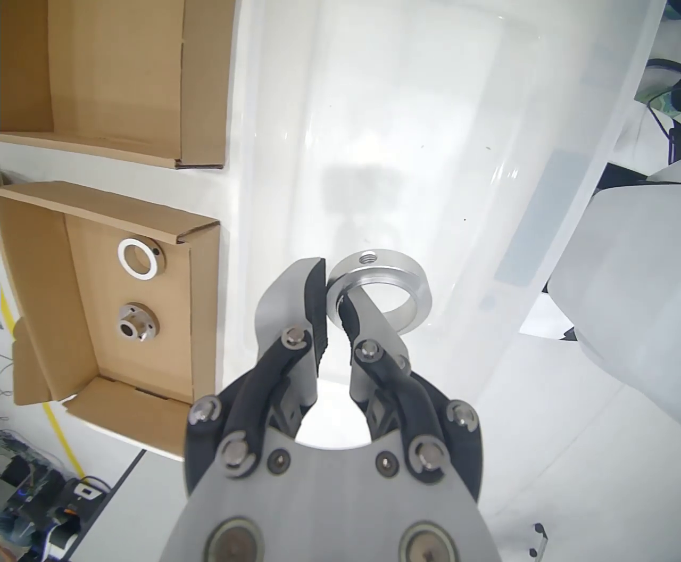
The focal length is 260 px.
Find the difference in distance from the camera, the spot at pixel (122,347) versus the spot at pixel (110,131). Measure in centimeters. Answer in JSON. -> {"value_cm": 12.1}
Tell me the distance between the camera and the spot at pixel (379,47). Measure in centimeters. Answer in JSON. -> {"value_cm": 18.8}
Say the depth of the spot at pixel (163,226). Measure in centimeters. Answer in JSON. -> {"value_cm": 21.3}
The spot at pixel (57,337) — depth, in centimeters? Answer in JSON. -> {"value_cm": 32.3}
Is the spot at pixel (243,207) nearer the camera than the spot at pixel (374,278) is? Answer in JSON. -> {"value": false}
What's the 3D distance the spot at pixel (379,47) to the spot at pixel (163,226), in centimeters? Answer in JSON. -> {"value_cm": 22.8}
